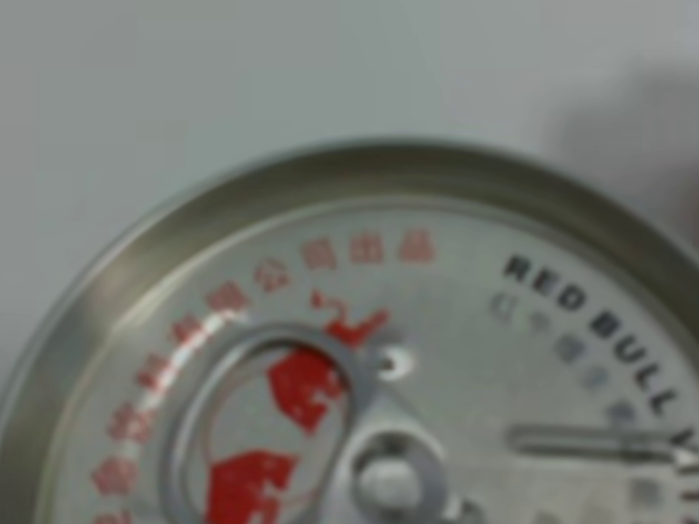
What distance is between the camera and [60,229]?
0.693 feet

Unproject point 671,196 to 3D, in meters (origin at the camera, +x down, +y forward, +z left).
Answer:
(-0.016, 0.238, -0.079)

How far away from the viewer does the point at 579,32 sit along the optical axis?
0.899ft

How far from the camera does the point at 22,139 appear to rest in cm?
22.6

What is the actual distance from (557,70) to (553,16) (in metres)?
0.023

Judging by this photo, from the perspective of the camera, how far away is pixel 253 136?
23.5 cm

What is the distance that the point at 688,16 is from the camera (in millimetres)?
284

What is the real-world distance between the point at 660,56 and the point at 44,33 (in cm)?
16.8

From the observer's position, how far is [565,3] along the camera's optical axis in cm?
28.1

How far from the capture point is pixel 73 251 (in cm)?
20.8

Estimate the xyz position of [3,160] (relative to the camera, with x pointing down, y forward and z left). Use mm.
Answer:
(-24, 221, 80)

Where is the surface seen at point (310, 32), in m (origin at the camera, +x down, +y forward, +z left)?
(-0.063, 0.261, 0.011)

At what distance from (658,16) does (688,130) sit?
0.047 meters

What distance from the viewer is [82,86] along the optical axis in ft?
0.783

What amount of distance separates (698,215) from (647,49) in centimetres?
6.1

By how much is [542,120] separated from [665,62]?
0.046m

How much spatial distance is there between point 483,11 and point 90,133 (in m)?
0.118

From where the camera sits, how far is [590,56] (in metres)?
0.268
